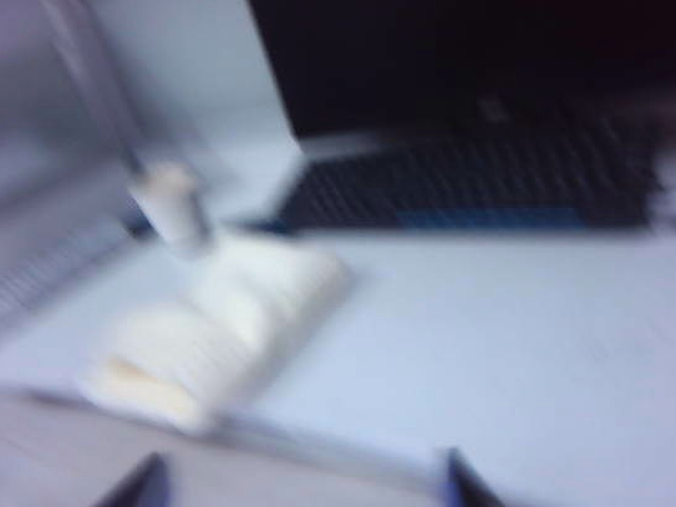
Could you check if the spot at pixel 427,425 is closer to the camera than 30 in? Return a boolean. True
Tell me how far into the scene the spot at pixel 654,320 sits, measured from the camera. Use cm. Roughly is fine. 37 cm
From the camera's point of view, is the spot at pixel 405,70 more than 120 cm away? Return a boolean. False
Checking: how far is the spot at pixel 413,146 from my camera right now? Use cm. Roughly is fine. 69 cm
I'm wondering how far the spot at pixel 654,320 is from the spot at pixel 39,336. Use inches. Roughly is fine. 24 in
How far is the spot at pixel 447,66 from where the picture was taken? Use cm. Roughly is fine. 57 cm
